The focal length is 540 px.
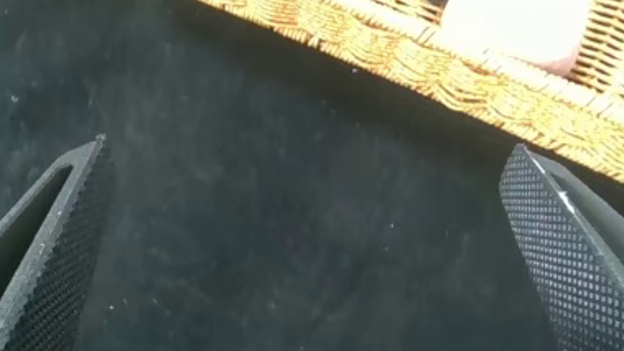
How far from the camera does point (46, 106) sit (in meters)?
0.314

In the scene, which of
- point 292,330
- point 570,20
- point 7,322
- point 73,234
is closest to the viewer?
point 7,322

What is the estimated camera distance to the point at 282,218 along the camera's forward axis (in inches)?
11.49

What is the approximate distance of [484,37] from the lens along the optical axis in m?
0.249

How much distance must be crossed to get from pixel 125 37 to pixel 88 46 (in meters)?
0.025

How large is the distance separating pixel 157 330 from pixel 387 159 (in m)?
0.156

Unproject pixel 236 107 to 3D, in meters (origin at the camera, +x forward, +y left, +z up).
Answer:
(0.307, 0.044, 0.039)

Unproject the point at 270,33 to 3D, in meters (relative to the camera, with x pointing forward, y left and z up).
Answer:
(0.316, 0.025, 0.083)

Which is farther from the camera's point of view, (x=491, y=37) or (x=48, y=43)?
(x=48, y=43)

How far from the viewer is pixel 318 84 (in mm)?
307

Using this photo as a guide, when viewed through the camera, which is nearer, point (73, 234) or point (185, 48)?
point (73, 234)

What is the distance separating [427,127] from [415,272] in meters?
0.079

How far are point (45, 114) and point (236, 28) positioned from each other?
127 millimetres

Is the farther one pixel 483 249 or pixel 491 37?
pixel 483 249

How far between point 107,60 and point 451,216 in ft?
0.723

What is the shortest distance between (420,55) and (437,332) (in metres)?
0.137

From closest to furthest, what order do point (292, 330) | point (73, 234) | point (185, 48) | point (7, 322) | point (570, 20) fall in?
1. point (7, 322)
2. point (73, 234)
3. point (570, 20)
4. point (292, 330)
5. point (185, 48)

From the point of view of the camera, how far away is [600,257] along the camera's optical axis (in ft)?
0.318

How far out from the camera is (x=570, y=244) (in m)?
0.107

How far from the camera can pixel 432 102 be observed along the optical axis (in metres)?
0.302

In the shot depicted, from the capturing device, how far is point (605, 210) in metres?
0.107

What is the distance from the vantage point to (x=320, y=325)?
278 millimetres

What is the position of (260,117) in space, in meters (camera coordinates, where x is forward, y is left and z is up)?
(0.305, 0.030, 0.033)
